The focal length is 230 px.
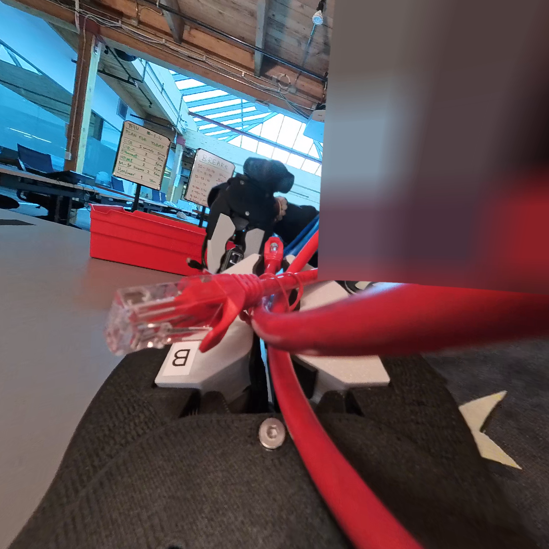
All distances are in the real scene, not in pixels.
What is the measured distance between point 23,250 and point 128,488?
54.1cm

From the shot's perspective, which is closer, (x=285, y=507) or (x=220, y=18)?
(x=285, y=507)

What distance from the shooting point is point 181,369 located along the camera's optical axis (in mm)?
67

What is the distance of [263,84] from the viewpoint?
3.75 metres

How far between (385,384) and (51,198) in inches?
147.62

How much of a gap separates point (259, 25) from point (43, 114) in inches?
170.84

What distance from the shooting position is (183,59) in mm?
3581

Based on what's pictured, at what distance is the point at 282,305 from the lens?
8.9 centimetres

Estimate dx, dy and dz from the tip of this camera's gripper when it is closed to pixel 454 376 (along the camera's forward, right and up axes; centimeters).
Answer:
(1.1, 12.1, -7.8)

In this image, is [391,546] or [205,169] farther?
[205,169]

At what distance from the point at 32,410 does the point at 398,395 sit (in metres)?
0.21

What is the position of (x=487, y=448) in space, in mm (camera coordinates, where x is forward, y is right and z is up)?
(117, 109, -89)

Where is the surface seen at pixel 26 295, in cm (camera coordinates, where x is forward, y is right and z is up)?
(26.3, -28.3, -2.4)

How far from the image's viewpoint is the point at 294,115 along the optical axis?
4.00 m

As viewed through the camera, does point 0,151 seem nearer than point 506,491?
No

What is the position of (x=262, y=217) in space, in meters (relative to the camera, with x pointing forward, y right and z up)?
(0.335, -0.017, 0.083)

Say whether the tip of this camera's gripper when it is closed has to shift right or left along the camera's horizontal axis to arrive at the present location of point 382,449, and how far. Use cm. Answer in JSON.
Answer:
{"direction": "right", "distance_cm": 2.3}

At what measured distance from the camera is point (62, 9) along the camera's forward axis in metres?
3.28

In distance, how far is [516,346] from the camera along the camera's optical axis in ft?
0.49

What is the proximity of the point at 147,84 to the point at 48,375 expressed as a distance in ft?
21.86

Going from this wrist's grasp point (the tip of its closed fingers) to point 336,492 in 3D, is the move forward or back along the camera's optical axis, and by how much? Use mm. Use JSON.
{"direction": "back", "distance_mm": 103}

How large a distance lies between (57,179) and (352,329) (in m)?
3.11

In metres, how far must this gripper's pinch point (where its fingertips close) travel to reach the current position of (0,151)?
6.06

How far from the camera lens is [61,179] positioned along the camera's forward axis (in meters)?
2.22

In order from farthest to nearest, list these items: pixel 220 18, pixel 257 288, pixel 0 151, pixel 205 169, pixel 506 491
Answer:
pixel 0 151
pixel 220 18
pixel 205 169
pixel 506 491
pixel 257 288

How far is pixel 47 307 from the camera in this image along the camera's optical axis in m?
0.25

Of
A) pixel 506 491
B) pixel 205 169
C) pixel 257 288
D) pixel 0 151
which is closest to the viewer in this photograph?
pixel 257 288
